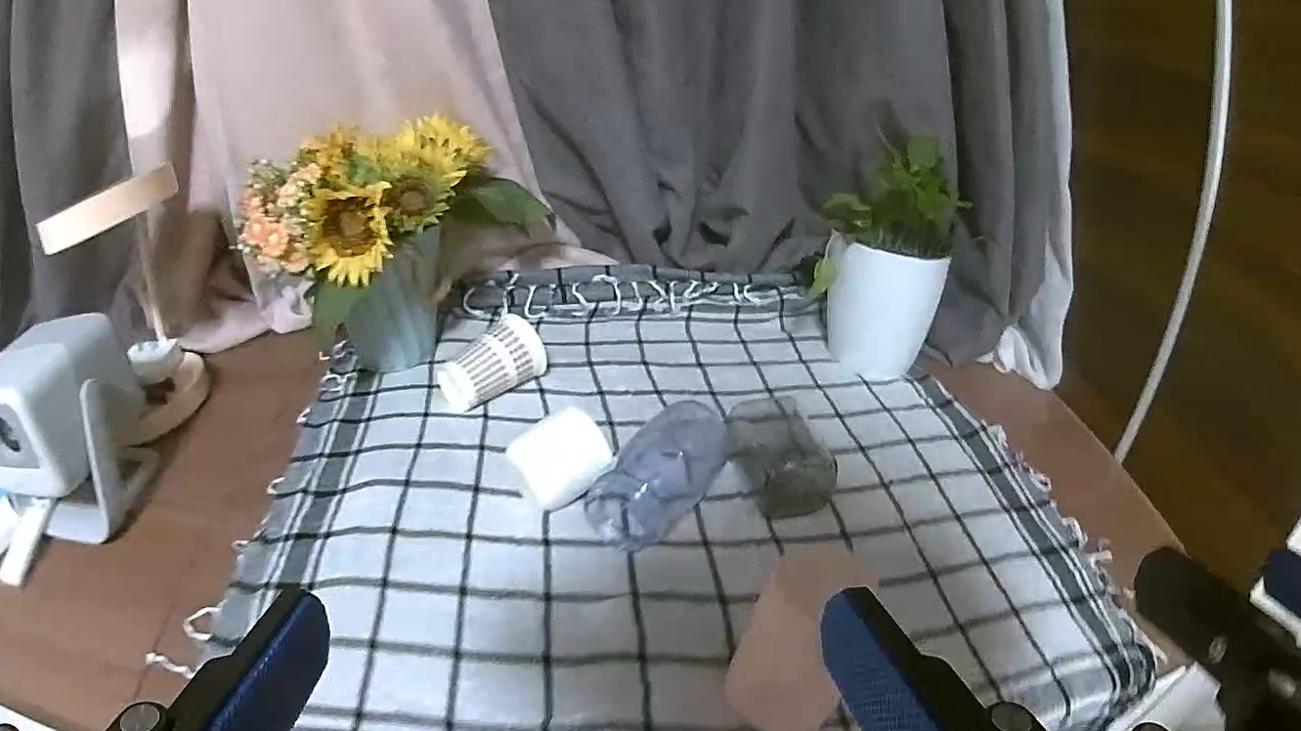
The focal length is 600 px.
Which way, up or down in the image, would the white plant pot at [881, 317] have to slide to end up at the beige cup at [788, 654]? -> down
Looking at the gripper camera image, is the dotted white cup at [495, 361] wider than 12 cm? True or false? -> false
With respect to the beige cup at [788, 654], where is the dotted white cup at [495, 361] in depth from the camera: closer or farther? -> farther
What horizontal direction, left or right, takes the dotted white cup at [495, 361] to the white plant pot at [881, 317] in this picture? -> right
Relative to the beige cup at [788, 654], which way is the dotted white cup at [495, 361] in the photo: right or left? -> left
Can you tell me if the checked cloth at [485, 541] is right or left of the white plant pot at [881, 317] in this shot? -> left
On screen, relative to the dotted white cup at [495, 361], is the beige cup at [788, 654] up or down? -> down
